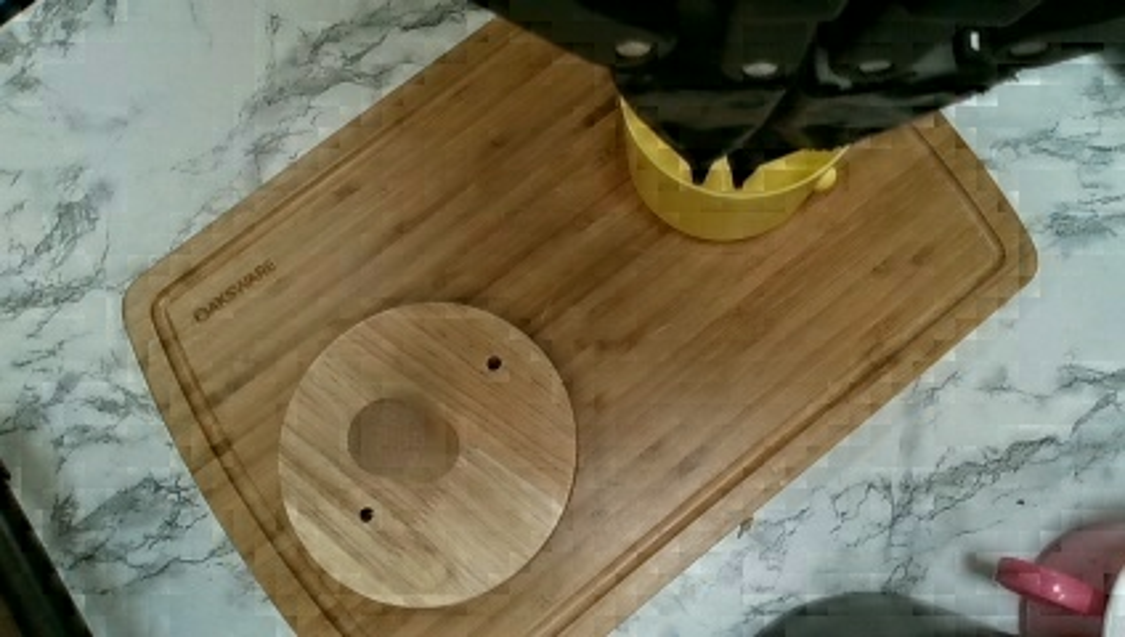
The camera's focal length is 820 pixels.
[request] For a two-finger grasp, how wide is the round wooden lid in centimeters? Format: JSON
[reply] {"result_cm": 14.0}
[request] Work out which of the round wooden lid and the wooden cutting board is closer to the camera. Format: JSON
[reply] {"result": "round wooden lid"}
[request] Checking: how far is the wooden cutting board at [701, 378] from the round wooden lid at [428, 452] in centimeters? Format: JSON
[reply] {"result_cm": 14.8}
